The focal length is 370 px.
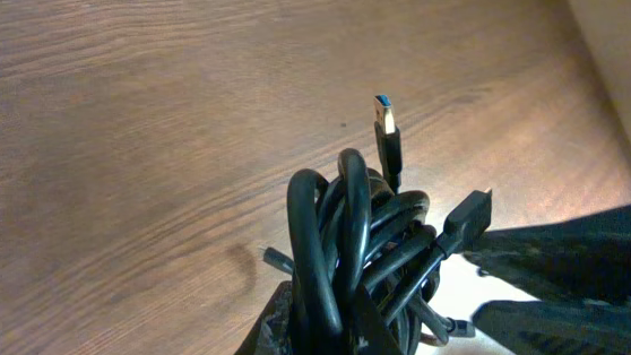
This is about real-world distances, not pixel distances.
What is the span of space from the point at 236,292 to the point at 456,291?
25.5cm

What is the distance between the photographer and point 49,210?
0.832 feet

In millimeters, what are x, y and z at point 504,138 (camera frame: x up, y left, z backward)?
(56, -272, -514)

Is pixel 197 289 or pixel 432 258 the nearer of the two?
pixel 432 258

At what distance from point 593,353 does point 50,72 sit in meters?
0.349

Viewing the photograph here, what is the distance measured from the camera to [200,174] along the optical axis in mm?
306

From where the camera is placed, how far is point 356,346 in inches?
2.47

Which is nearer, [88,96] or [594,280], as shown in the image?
[594,280]

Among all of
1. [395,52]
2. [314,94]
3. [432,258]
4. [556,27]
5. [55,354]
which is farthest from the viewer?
[556,27]

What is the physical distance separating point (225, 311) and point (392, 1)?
402mm

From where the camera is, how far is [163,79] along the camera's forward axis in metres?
0.305

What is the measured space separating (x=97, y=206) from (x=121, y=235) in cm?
2.7

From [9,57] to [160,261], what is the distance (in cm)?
17.6

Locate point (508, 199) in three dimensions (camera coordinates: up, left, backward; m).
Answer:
(-0.030, -0.264, -0.493)

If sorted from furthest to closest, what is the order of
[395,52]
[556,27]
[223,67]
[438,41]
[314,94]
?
1. [556,27]
2. [438,41]
3. [395,52]
4. [314,94]
5. [223,67]

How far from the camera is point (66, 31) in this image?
0.278 m

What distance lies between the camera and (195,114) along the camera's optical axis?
31.2cm

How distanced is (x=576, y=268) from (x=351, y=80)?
0.971ft

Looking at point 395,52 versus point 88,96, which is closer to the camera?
point 88,96

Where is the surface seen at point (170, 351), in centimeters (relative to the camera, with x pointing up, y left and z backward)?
(-12.7, 10.6, -27.2)

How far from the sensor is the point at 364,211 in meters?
0.088

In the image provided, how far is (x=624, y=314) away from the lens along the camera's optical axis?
0.373ft

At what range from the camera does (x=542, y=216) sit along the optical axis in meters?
0.523
